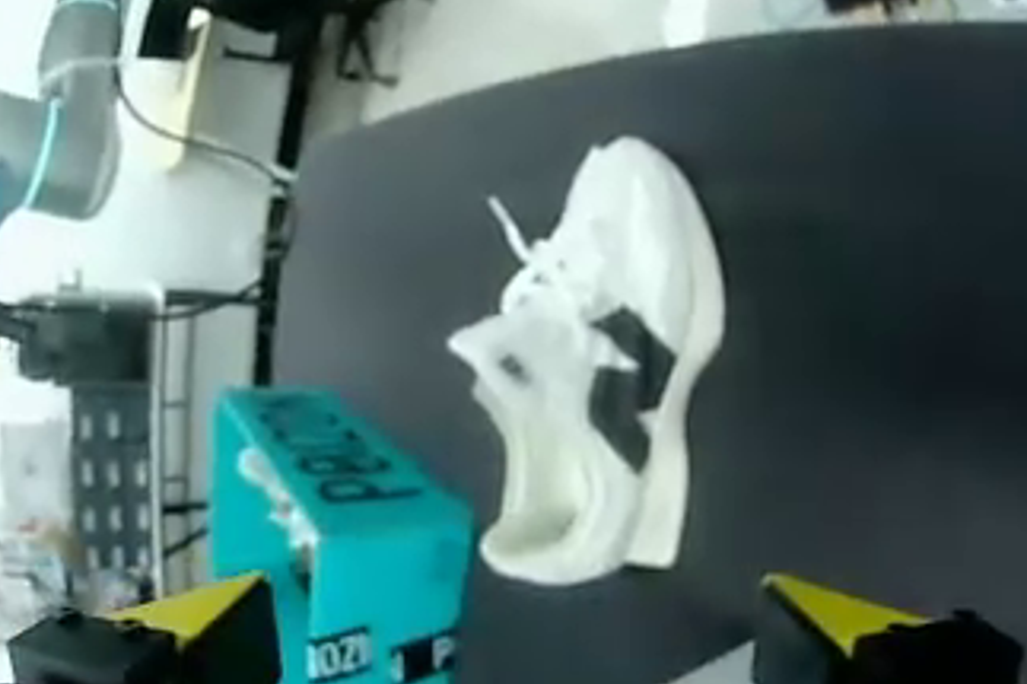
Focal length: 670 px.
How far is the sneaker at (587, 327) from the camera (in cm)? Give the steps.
Real size ≈ 27.7 cm
Opposite edges: (538, 579), (624, 142)
Apparent size = √((624 − 538)² + (579 − 142)²) = 445 px
Distance = focal length × real size ÷ apparent size = 670 × 27.7 ÷ 445 = 41.7 cm
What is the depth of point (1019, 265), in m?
0.266
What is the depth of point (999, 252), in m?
0.274
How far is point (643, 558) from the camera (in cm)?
43.2
